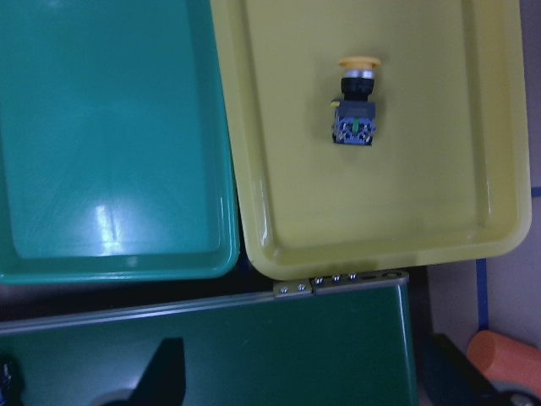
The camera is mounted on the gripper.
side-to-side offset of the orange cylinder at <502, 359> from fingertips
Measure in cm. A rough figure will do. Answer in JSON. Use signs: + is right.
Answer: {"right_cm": 20}
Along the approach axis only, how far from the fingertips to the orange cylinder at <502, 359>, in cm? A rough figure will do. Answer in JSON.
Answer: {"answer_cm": 20}
